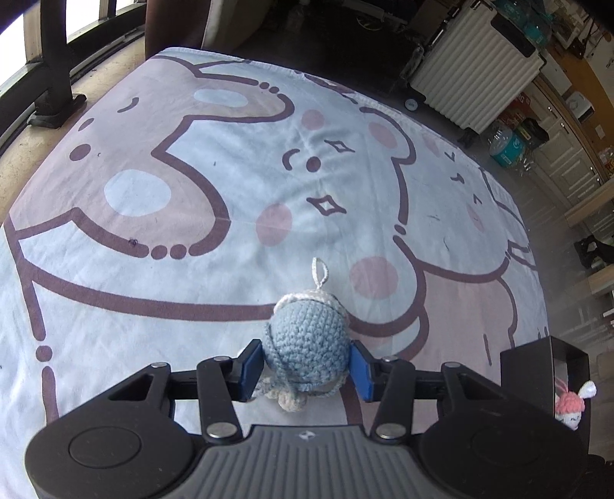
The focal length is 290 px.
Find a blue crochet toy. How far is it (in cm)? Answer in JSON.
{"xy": [307, 346], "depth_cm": 13.2}
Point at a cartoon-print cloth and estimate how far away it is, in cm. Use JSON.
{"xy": [154, 192], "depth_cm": 20.2}
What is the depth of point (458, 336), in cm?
24.8
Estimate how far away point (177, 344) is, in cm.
16.6
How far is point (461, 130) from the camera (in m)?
0.901
